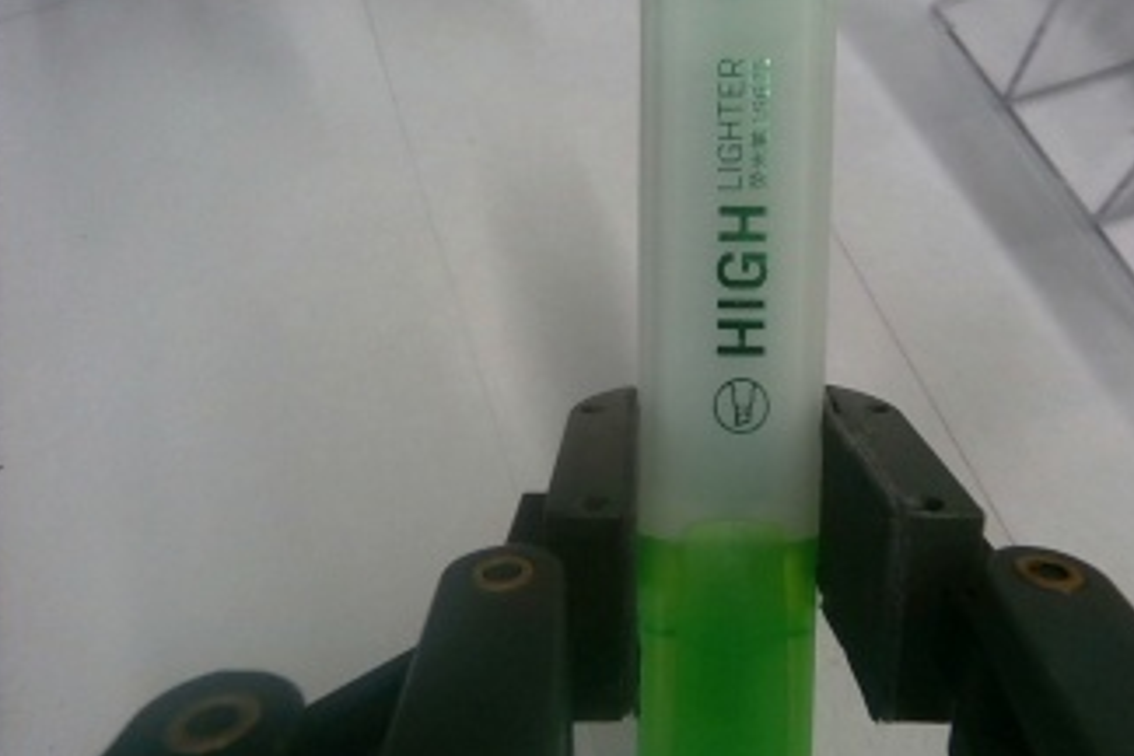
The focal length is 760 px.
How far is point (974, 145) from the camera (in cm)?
19.6
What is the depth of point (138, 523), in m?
0.162
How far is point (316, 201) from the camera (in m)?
0.196
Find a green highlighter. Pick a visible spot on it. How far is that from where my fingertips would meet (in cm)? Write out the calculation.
Where the fingertips would meet: pixel (719, 467), depth ≈ 11.2 cm
Green highlighter: pixel (736, 43), depth ≈ 8.1 cm
Ahead = object depth - fingertip depth = 8.1 - 11.2 = -3.1 cm
Right of the fingertips ≈ -0.1 cm
Down from the fingertips ≈ -4.8 cm
Straight-line distance = √(ahead² + right² + down²) = √((-3.1)² + (-0.1)² + (-4.8)²) = 5.7 cm
